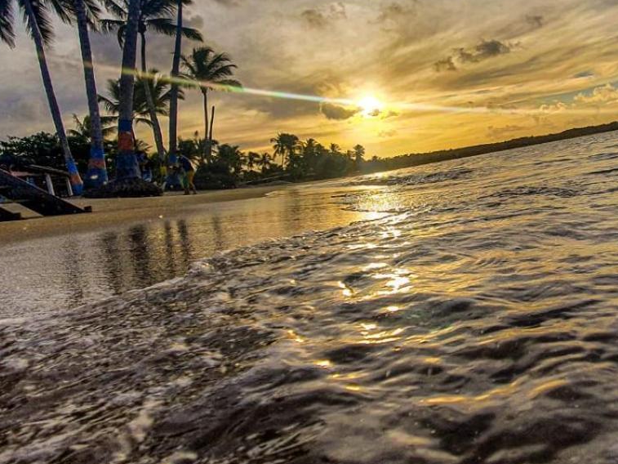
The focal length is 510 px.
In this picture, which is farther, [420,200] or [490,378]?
[420,200]

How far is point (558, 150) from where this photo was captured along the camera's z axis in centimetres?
2218

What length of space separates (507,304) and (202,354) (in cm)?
126

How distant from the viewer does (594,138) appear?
3138cm

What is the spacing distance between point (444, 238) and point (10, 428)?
10.2 ft

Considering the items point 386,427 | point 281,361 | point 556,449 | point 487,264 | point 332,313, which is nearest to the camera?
point 556,449

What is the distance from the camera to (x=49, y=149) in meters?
31.8

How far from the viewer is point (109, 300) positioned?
10.7 feet

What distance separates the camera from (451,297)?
2334 mm

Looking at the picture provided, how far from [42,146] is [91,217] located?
2410 cm

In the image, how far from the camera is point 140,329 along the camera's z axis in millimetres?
2568

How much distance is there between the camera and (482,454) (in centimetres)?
113

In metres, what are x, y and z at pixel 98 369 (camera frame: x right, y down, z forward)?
(-0.74, 0.50, 2.09)

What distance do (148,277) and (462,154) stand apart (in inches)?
2322

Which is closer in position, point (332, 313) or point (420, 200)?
point (332, 313)

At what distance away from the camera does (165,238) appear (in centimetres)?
647

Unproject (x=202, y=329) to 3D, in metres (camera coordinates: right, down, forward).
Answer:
(-0.44, 0.43, 2.46)

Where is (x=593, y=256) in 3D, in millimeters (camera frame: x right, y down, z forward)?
(1620, 146, 2673)

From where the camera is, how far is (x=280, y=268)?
3.70 metres

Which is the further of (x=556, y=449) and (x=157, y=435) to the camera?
(x=157, y=435)

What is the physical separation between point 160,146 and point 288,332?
3605 cm

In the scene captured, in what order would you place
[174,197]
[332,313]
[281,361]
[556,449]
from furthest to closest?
[174,197] → [332,313] → [281,361] → [556,449]

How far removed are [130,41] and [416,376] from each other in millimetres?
22837
